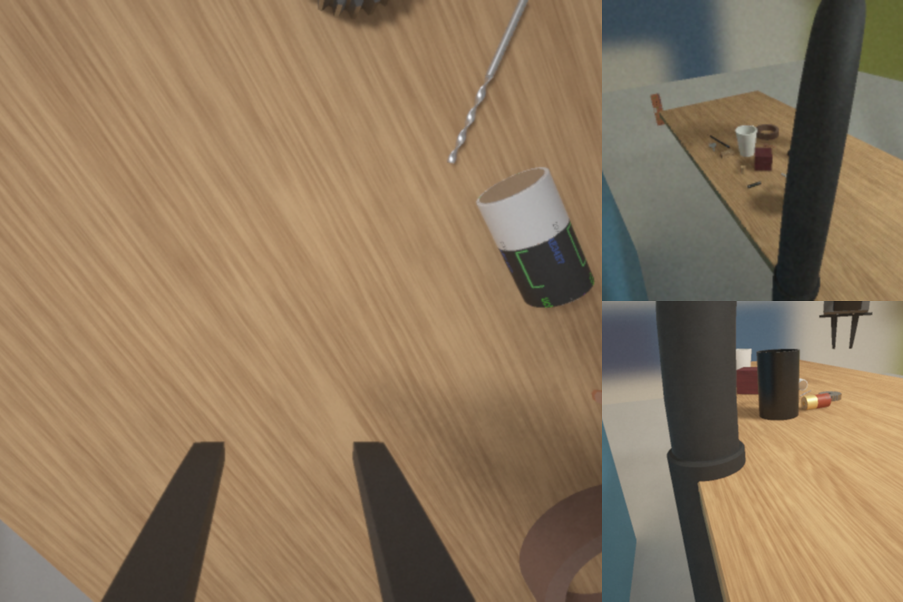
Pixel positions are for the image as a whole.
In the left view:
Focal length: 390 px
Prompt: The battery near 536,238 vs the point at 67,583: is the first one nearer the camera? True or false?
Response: true

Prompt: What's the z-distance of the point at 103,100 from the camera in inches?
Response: 5.8 inches

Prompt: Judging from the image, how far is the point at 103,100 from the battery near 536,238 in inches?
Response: 6.8 inches

